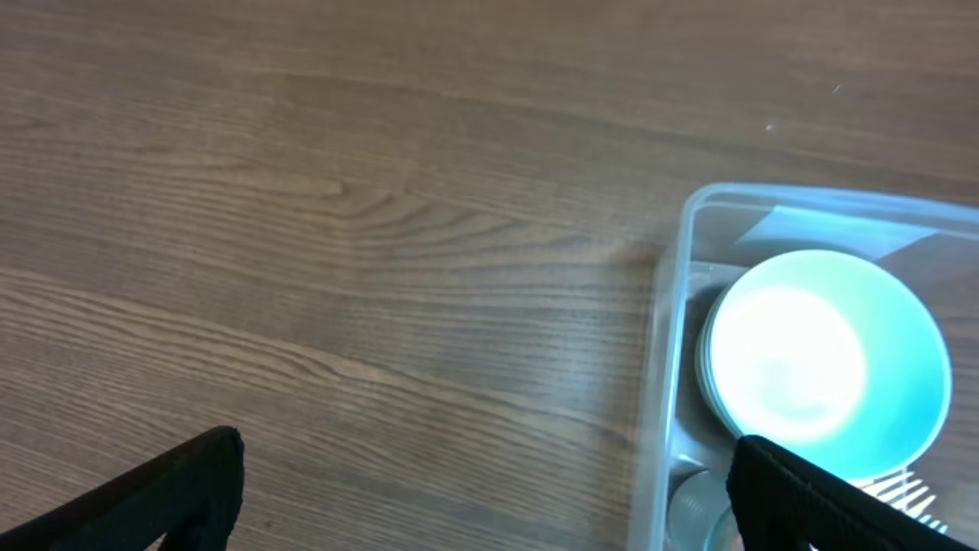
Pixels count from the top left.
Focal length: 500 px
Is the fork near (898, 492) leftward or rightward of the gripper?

right

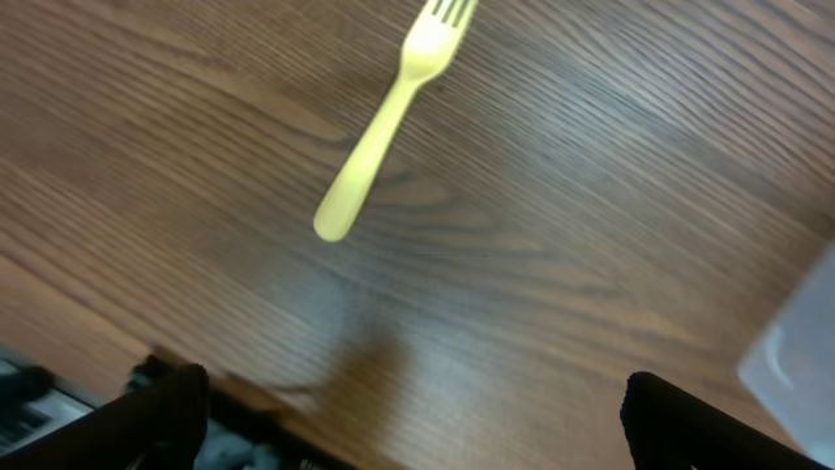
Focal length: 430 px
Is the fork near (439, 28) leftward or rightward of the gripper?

right

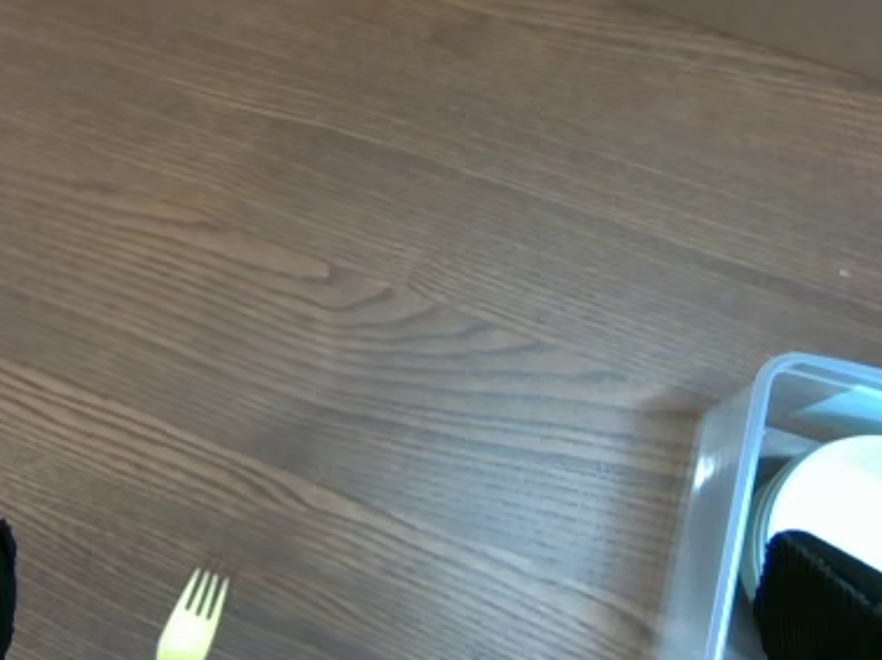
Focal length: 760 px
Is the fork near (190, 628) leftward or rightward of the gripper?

left

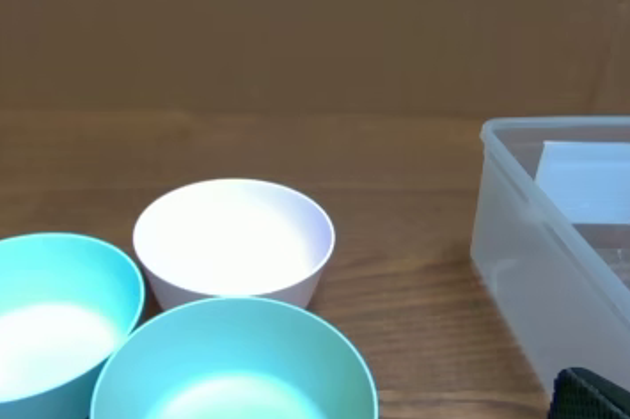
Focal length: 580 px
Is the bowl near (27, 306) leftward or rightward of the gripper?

left

